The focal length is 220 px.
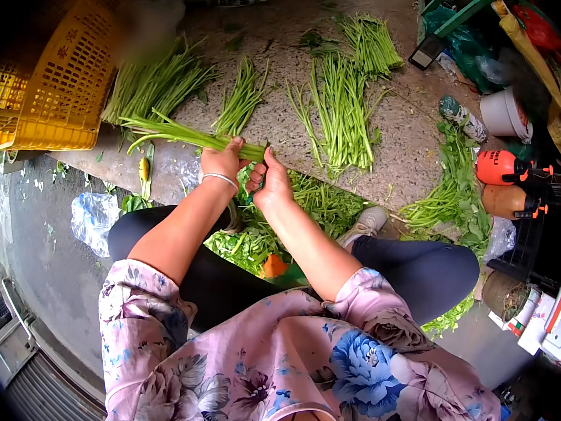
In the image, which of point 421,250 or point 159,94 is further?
point 159,94

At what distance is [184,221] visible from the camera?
0.260 m

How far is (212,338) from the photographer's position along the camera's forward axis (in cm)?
18.9

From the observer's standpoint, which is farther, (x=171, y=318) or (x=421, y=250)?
(x=421, y=250)

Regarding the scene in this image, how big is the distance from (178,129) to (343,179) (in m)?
0.430

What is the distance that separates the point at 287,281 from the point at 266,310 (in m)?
0.287

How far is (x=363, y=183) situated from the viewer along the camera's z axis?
1.878 ft

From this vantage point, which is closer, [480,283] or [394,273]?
[394,273]

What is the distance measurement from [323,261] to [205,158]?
0.786 ft

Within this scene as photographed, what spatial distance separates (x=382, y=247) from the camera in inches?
20.32

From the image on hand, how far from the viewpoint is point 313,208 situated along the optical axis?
0.583 meters

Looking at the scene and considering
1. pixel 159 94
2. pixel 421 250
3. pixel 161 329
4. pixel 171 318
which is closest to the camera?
pixel 161 329

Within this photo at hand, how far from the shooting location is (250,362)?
18.9 centimetres

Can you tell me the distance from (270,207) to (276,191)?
29mm

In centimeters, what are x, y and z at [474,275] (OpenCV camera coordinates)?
(42.0, 13.5, 31.0)

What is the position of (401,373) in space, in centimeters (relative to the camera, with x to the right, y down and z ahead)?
(10.0, 13.5, 12.0)

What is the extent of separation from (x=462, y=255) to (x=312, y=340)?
379 millimetres

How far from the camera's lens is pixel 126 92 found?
40.9 centimetres

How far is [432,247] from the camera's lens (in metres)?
0.385

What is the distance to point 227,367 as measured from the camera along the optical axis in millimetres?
158

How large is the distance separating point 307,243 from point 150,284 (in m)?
0.227

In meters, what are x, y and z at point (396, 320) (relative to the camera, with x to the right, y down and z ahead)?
(0.143, 0.134, 0.213)

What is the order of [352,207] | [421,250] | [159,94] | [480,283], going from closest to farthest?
[421,250]
[159,94]
[352,207]
[480,283]
